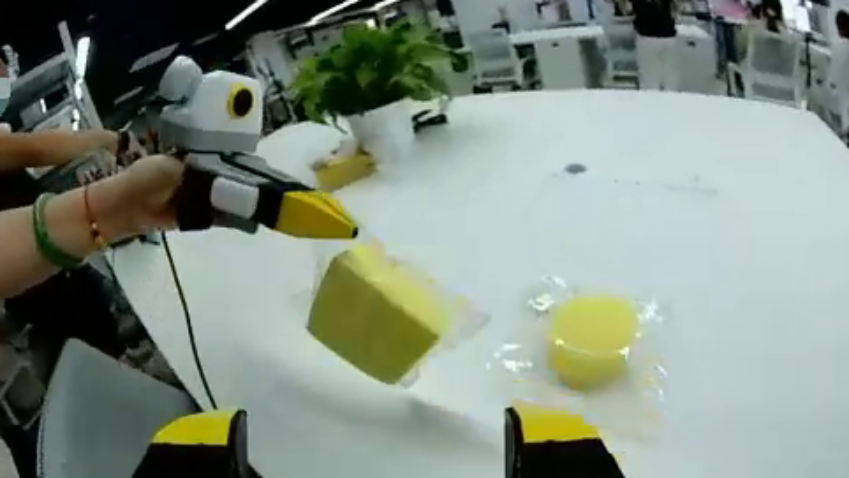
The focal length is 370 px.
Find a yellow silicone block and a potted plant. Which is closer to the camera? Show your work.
Yellow silicone block: at (377, 316), depth ≈ 23.5 cm
Potted plant: at (365, 80), depth ≈ 67.9 cm
Comparison: 23.5 < 67.9
Closer: yellow silicone block
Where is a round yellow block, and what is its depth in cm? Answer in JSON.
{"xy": [592, 336], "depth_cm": 24.5}
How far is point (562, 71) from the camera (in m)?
2.54
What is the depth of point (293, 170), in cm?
106.7
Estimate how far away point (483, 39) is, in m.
2.95
